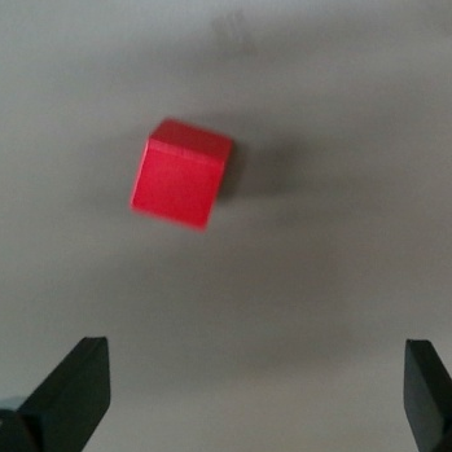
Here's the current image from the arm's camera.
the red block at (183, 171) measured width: 1.9 inches.
